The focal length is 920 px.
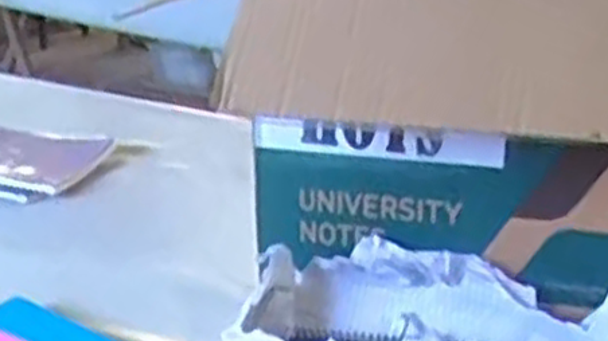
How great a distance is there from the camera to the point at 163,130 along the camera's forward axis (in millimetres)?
1201

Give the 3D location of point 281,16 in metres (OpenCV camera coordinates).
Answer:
(-0.018, -0.124, 0.742)

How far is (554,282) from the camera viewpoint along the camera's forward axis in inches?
29.46

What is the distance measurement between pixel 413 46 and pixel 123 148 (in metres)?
0.526

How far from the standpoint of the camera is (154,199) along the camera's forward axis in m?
1.063

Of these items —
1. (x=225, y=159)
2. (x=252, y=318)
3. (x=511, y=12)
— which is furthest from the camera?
(x=225, y=159)

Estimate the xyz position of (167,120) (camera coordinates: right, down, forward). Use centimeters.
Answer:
(-18.0, -6.7, 121.1)

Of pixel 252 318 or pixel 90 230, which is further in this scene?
pixel 90 230

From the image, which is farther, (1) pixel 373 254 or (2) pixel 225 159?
(2) pixel 225 159

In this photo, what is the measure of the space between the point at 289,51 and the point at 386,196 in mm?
144

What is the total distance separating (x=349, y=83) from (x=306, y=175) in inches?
3.33

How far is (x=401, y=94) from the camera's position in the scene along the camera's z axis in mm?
736

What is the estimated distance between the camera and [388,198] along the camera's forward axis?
76.5cm

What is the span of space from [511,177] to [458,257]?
7.9 centimetres

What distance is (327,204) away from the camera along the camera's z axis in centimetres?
78.1

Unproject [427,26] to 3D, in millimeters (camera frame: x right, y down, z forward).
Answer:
(91, -107, 688)

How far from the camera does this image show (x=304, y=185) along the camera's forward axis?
0.779 metres

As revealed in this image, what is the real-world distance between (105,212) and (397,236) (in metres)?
0.383

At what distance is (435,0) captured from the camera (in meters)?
0.676

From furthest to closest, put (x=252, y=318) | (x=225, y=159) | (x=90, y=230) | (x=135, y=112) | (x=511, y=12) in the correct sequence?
1. (x=135, y=112)
2. (x=225, y=159)
3. (x=90, y=230)
4. (x=252, y=318)
5. (x=511, y=12)

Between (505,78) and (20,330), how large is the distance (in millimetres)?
432

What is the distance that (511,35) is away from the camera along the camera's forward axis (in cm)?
65.4

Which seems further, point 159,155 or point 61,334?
point 159,155
